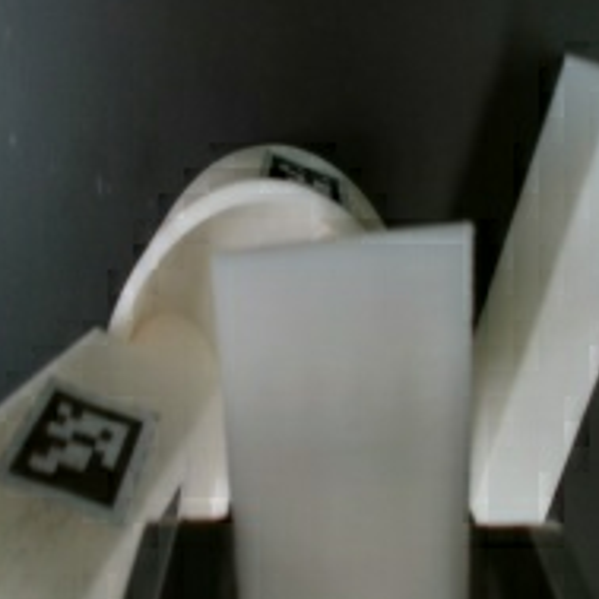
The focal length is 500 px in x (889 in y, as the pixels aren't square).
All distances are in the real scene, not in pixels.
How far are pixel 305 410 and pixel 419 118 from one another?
0.304 feet

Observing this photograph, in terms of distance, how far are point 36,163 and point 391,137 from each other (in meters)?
0.111

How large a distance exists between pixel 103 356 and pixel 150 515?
0.114 ft

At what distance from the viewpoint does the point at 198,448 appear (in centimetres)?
12.2

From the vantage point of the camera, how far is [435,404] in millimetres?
77

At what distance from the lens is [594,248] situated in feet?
0.414

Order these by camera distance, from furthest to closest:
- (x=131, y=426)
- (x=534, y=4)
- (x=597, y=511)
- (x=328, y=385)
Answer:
1. (x=597, y=511)
2. (x=534, y=4)
3. (x=131, y=426)
4. (x=328, y=385)

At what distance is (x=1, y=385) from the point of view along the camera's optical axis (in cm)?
17.5

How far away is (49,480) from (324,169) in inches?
3.42

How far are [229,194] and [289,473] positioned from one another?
0.044 metres

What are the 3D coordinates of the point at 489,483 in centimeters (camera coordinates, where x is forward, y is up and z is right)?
(14.1, -2.9, 5.4)

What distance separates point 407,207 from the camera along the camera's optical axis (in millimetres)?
158

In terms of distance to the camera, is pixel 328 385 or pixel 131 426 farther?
pixel 131 426

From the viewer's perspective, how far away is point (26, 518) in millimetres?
91

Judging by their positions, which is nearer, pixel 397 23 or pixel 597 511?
pixel 397 23

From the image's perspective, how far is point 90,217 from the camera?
0.163 m

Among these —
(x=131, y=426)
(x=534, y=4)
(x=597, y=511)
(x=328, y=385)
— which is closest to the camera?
(x=328, y=385)

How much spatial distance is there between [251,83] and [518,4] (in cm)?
8.0

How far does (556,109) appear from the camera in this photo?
0.145 metres

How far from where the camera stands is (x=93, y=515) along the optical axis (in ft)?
0.309

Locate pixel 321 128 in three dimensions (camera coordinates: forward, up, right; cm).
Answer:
(15.4, 3.0, 0.7)

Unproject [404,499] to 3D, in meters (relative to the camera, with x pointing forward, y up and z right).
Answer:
(0.078, -0.018, 0.016)

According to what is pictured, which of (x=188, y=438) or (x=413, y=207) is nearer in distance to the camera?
(x=188, y=438)
